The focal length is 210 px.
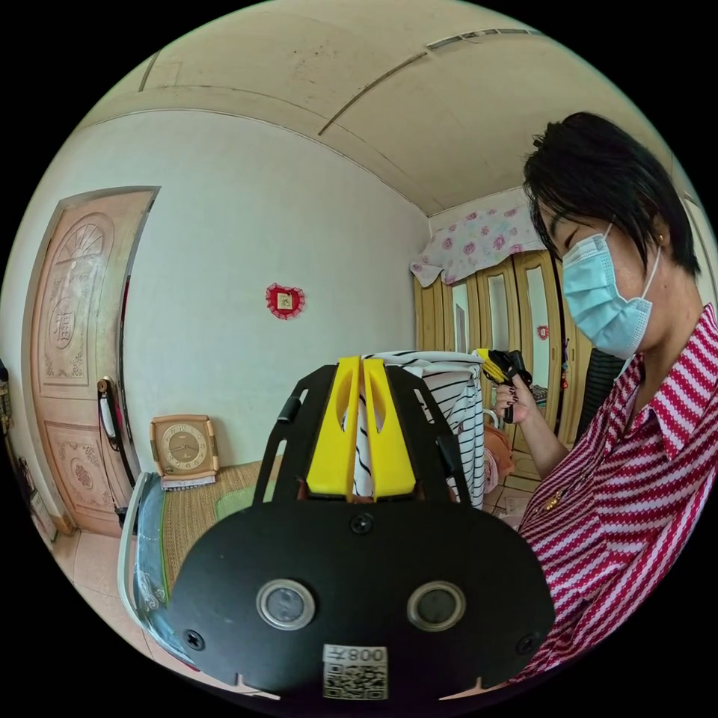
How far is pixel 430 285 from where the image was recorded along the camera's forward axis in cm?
266.6

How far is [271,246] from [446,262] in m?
2.099

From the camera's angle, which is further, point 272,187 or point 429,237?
point 429,237

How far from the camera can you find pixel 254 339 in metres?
1.422

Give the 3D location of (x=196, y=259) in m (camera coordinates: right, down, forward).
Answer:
(-1.186, -0.752, 1.088)

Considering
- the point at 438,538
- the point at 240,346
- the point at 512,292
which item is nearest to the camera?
the point at 438,538

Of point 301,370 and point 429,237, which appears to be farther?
point 429,237

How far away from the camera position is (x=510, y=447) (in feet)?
5.524

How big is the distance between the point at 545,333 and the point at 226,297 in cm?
291.9

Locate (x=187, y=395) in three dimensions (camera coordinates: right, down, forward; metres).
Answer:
(-1.149, 0.188, 1.073)

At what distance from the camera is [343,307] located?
2.004 metres

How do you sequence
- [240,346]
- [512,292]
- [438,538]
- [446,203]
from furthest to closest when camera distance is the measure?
[446,203], [512,292], [240,346], [438,538]

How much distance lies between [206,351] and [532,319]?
9.703 feet

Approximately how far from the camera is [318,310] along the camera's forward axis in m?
1.820

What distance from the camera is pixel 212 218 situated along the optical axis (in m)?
1.109

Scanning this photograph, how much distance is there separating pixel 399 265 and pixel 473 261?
964 mm

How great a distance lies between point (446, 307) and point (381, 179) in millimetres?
2125

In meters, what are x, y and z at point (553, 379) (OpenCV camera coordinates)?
(1.885, 0.132, 1.584)

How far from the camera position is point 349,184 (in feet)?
6.487

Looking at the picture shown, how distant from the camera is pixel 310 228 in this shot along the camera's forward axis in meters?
1.703

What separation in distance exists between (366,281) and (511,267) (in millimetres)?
1667

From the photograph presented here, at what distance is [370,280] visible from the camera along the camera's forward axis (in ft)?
7.373

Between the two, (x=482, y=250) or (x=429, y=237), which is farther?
(x=429, y=237)
